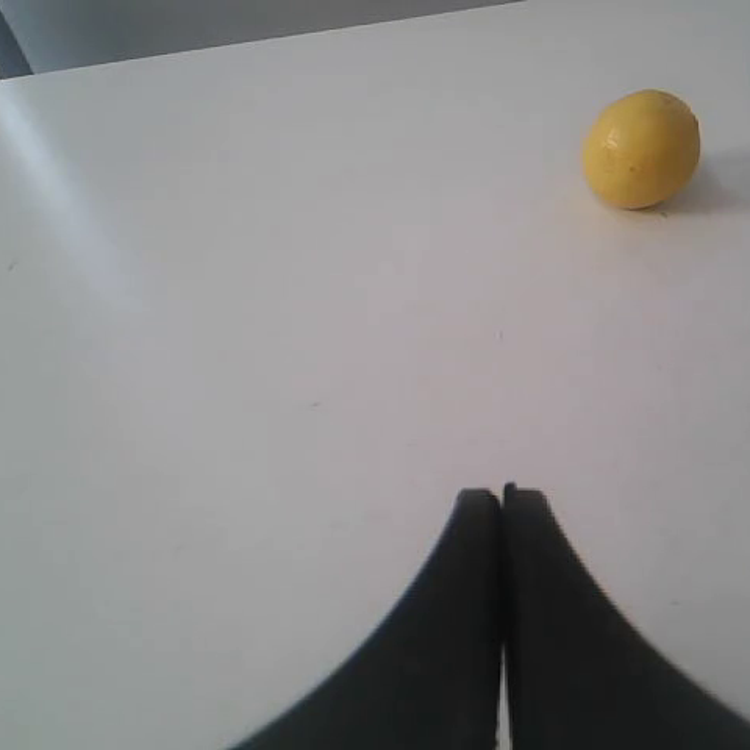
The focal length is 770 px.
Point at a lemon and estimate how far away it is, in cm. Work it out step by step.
Location: (642, 141)
Opposite edges: (586, 177), (698, 122)
Size in pixels = √((698 − 586)² + (177 − 122)²) = 125 px
Actual size ≈ 6.1 cm
Depth = focal length × actual size ÷ size in pixels = 770 × 6.1 ÷ 125 = 37.6 cm
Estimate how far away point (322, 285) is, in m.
0.39
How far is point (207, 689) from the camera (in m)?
0.23
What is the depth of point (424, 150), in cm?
48.4
